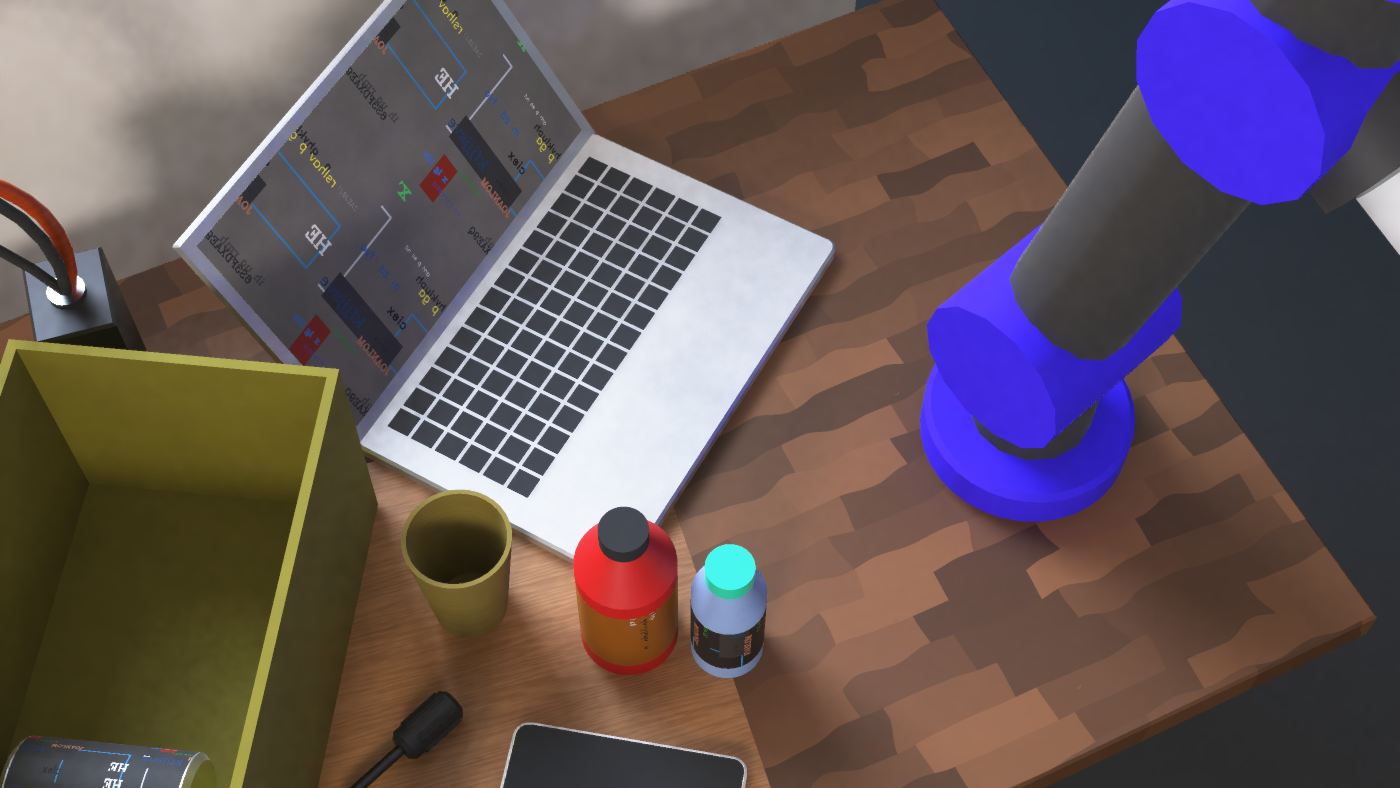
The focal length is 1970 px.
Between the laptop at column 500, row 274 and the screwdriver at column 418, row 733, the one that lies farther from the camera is the laptop.
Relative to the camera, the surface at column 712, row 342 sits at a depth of 4.5 feet.
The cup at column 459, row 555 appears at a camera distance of 4.1 feet.
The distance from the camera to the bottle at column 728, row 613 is 3.9 feet.
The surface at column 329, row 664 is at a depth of 4.0 feet.
